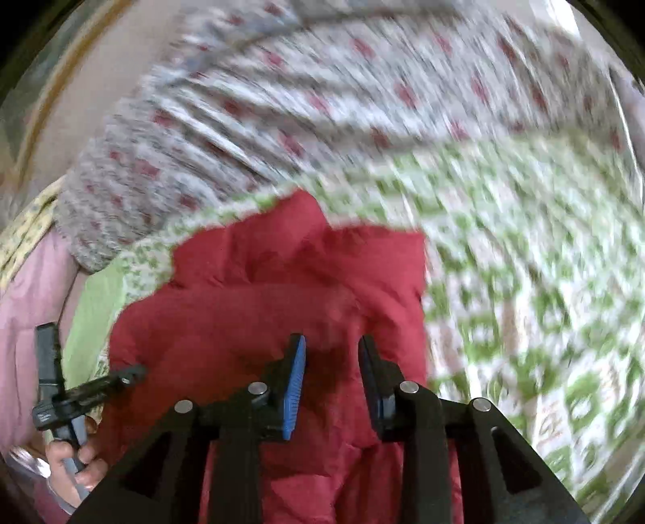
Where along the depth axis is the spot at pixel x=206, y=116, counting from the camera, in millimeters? Along the camera's viewing axis, the spot at pixel x=206, y=116 is 313 millimeters out.
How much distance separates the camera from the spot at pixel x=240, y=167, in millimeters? Along the camera's viewing axis, the spot at pixel x=240, y=167 is 386 millimeters out.
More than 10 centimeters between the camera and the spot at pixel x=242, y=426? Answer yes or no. no
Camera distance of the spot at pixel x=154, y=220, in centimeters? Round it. The range from the camera to the spot at pixel x=154, y=220 is 44 centimeters.
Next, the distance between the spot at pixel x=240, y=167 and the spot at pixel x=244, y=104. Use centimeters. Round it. The distance separating the spot at pixel x=240, y=167 and the spot at pixel x=244, y=104 is roughly 12 centimeters.
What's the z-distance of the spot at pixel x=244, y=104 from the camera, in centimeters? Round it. The distance from the camera to the spot at pixel x=244, y=104 is 31 centimeters.
